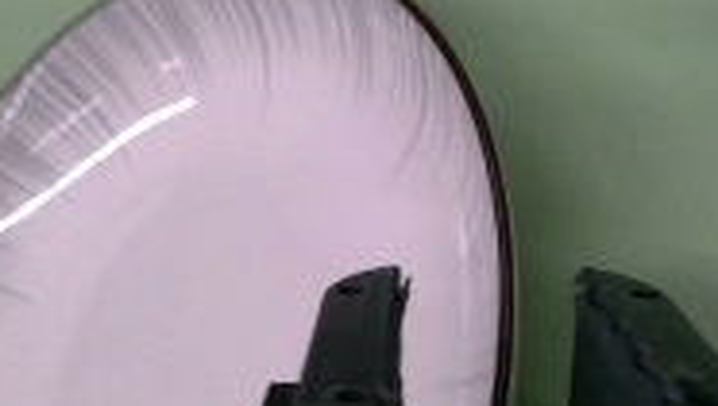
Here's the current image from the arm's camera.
Please compute the straight-line distance between the surface at <32, 102> and the plate at <171, 291>.
[A] 2.3 inches [B] 5.0 inches

[A]

Kindly provide the distance between the surface at <287, 63> and the surface at <268, 280>.
[A] 1.9 inches [B] 4.0 inches

[A]

Determine whether the surface at <712, 56> is positioned farther from the camera than the plate at <171, 291>.
[A] Yes [B] No

[B]

As seen in the photo, which lies farther from the camera: the surface at <596, 98> or the surface at <287, 63>?
[A] the surface at <287, 63> [B] the surface at <596, 98>

[A]

Depth estimate for the surface at <79, 87>, please.
[A] 18.5 inches [B] 8.4 inches [C] 3.9 inches

[B]

